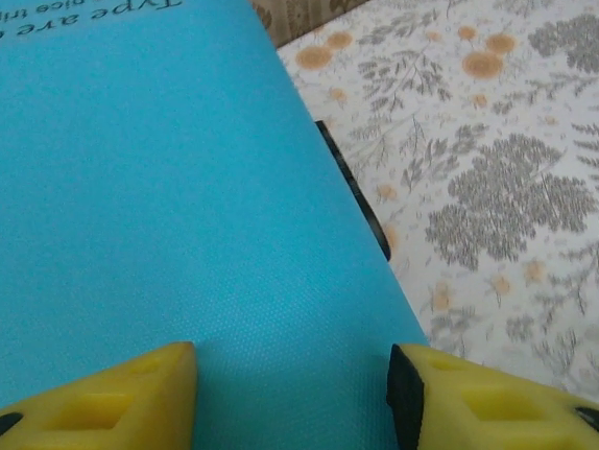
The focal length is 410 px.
Order the spot at pixel x=361, y=53 and the spot at pixel x=244, y=247 by distance to the camera: which is closest? The spot at pixel x=244, y=247
Judging from the image, how far is the spot at pixel x=361, y=53 from the spot at pixel x=453, y=176? Use centimetres. 18.9 centimeters
Find the distance between the spot at pixel x=445, y=17 and the camera. Use centimetres. 47.4 centimeters
